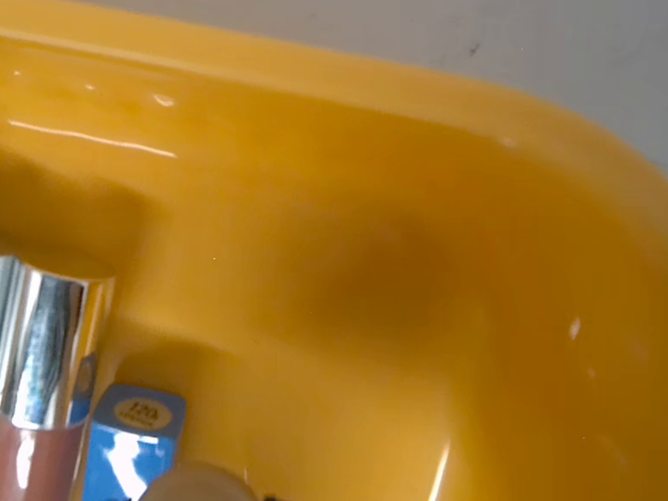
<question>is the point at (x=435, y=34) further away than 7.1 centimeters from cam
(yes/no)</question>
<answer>Yes</answer>
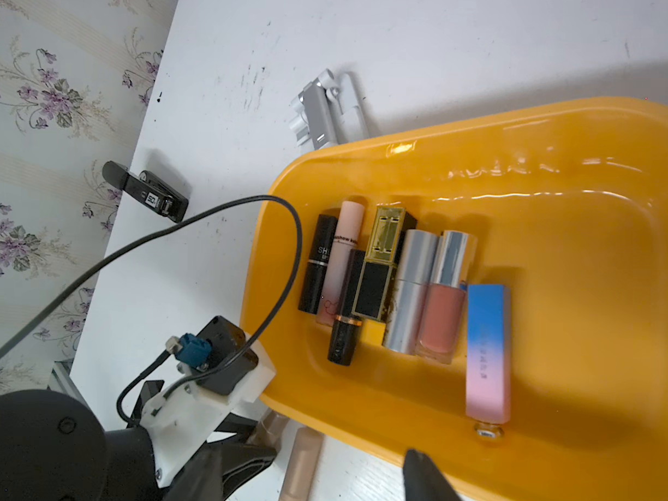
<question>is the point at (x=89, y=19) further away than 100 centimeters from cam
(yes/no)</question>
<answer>No</answer>
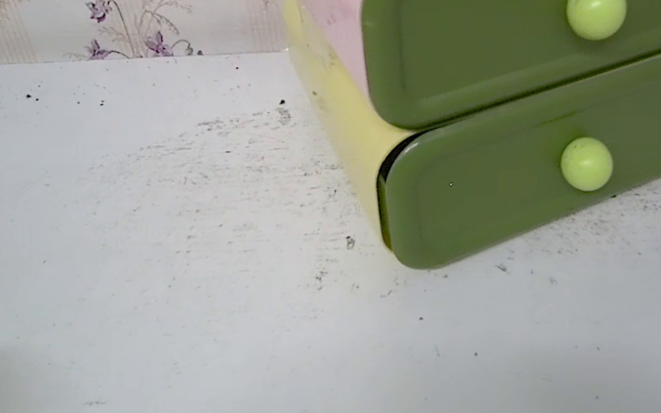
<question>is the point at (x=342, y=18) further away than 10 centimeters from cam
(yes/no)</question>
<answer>Yes</answer>
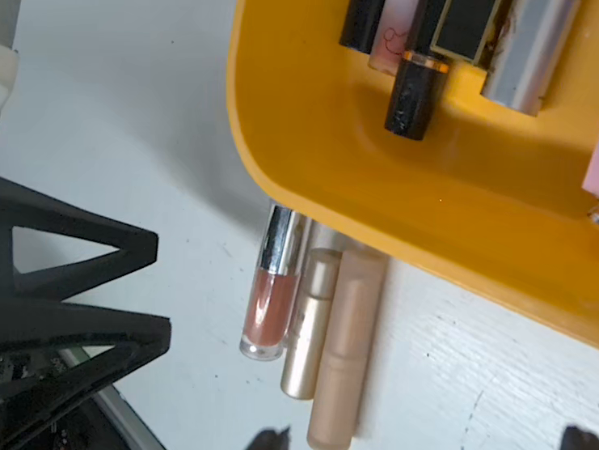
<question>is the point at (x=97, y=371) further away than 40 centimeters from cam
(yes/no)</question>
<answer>No</answer>
